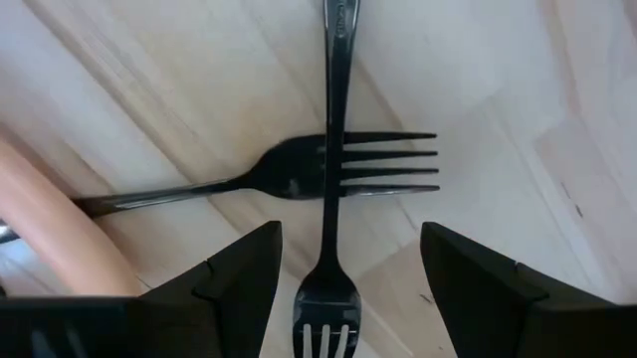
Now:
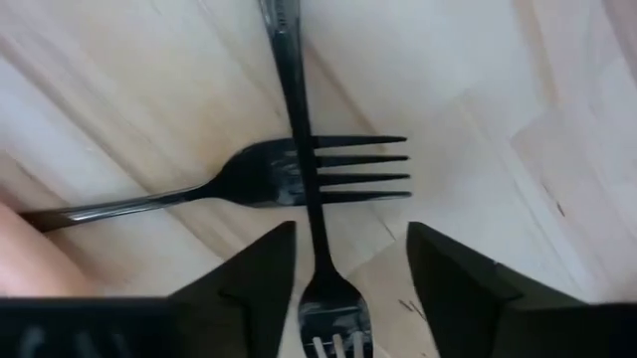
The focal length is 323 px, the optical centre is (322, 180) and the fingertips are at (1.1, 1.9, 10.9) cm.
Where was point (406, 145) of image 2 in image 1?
[435, 142]
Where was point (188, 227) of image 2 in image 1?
[225, 215]
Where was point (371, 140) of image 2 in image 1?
[401, 136]
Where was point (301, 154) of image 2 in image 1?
[329, 149]
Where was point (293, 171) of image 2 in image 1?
[322, 165]
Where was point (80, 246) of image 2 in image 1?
[124, 231]
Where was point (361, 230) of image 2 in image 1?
[386, 222]
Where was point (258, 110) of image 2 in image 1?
[297, 109]
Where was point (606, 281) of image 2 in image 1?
[620, 281]
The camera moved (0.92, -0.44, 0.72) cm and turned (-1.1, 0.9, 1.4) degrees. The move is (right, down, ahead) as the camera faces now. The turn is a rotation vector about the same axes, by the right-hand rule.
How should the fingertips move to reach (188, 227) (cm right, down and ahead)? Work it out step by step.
Match in image 1: (225, 215)
Lens distortion: small
Corrected for the turn = (225, 215) rotated by (1.1, -0.9, -1.4) degrees = (220, 211)
Parallax in x = 220 - 188 = 32 px
Pixels from centre = 220 - 322 = -102 px
Depth = (focal length × move right - pixels from centre × move ahead) / parallax = (323 × 0.92 - (-102) × 0.72) / 32 = (297.16 - (-73.44)) / 32 = 370.6 / 32 = 11.6 cm
Right of the camera = (x - centre x) × depth / focal length = (188 - 322) × 11.6 / 323 = -4.8 cm
Down from the camera = (y - centre y) × depth / focal length = (227 - 180) × 11.6 / 323 = 1.7 cm
Offset = (right, down, depth) - fingertips = (-4.8, 1.7, 11.6) - (1.1, 1.9, 10.9) = (-5.9, -0.2, 0.7) cm
Between the fingers? no
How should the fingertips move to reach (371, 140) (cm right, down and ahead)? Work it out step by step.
Match in image 1: (401, 136)
Lens distortion: small
Corrected for the turn = (401, 136) rotated by (1.1, -0.9, -1.4) degrees = (395, 128)
Parallax in x = 395 - 371 = 24 px
Pixels from centre = 395 - 322 = 73 px
Depth = (focal length × move right - pixels from centre × move ahead) / parallax = (323 × 0.92 - 73 × 0.72) / 24 = (297.16 - 52.56) / 24 = 244.6 / 24 = 10.2 cm
Right of the camera = (x - centre x) × depth / focal length = (371 - 322) × 10.2 / 323 = 1.5 cm
Down from the camera = (y - centre y) × depth / focal length = (140 - 180) × 10.2 / 323 = -1.3 cm
Offset = (right, down, depth) - fingertips = (1.5, -1.3, 10.2) - (1.1, 1.9, 10.9) = (0.4, -3.2, -0.7) cm
Between the fingers? no
